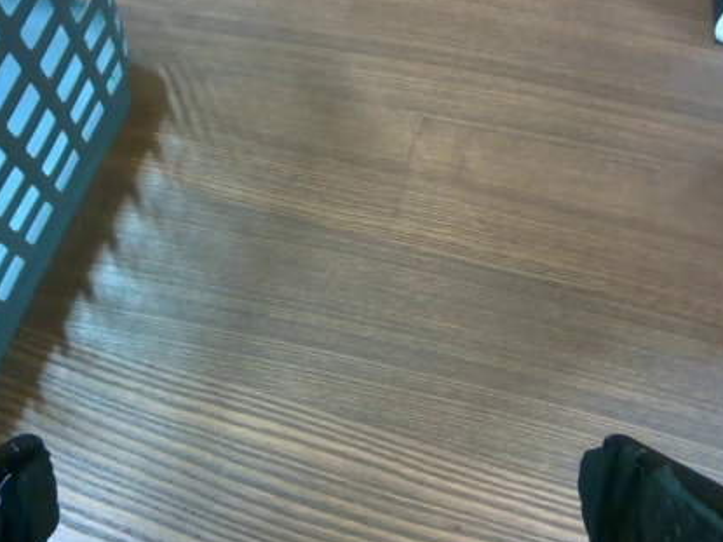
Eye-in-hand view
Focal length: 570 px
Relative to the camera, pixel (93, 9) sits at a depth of 30.1 centimetres.
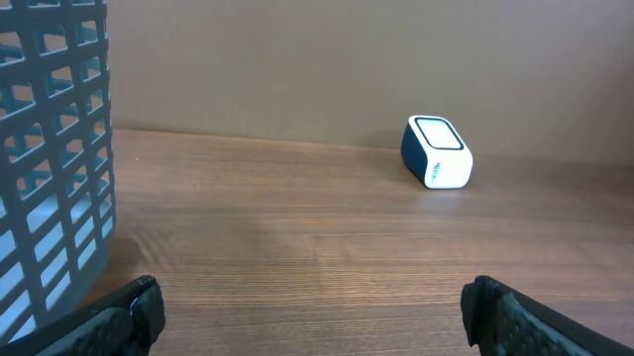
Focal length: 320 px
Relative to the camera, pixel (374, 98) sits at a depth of 60.9 centimetres.
